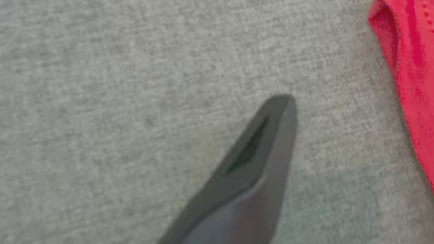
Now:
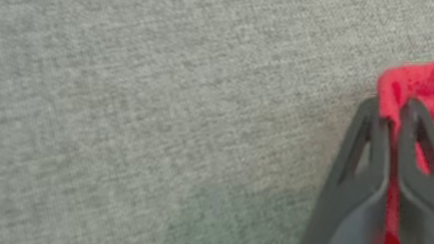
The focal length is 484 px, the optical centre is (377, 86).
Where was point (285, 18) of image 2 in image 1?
out of view
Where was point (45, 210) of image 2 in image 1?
[75, 55]
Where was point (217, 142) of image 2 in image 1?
[225, 6]
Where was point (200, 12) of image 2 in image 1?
out of view
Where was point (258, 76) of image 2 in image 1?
out of view
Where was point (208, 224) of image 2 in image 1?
[217, 75]
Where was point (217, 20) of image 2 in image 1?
out of view
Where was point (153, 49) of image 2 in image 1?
out of view
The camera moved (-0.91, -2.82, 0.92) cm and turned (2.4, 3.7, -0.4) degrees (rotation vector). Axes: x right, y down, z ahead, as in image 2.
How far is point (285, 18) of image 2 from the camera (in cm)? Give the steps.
Same point in image 1: out of view, so can't triangulate
Depth by eye ≈ 12.4 cm
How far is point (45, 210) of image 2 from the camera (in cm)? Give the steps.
Same point in image 1: (75, 55)
Lens distortion: too large to triangulate
Depth by eye ≈ 9.5 cm
